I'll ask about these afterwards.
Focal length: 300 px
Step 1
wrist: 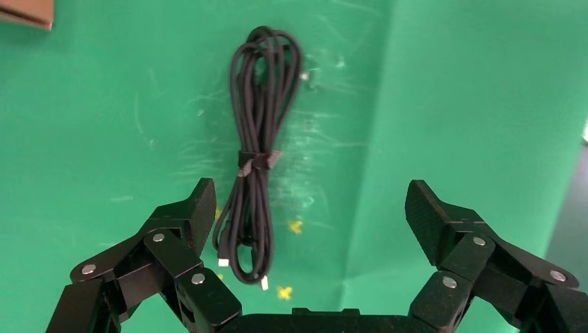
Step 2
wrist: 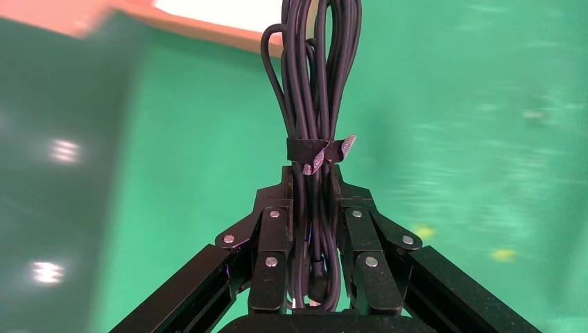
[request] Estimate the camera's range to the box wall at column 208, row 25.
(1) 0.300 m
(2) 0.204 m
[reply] 1
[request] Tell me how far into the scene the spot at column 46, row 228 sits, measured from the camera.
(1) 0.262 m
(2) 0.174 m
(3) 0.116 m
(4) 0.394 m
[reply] 4
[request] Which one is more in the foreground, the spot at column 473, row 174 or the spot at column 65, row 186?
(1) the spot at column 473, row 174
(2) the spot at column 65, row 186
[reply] 1
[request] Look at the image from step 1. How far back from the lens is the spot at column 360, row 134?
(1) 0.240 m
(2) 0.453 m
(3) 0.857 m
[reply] 1
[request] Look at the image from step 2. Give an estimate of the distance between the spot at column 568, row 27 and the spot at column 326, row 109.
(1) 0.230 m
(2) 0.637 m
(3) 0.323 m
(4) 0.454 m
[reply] 1
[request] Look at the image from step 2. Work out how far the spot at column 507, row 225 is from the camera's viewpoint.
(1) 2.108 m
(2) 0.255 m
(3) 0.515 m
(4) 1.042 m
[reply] 2
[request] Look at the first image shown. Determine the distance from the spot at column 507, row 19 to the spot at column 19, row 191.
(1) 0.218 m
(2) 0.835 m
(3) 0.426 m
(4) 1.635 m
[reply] 3
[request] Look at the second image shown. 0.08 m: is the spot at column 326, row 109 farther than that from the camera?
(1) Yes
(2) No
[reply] 1
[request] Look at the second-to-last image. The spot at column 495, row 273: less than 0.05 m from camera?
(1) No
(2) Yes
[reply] 1
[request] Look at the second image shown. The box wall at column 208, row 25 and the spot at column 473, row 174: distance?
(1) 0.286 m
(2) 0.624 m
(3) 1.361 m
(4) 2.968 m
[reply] 1
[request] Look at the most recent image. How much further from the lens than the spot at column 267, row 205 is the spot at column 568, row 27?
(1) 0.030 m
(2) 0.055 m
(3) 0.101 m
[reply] 3
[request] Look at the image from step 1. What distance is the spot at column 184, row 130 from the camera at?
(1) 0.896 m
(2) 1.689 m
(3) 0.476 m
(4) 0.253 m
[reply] 4
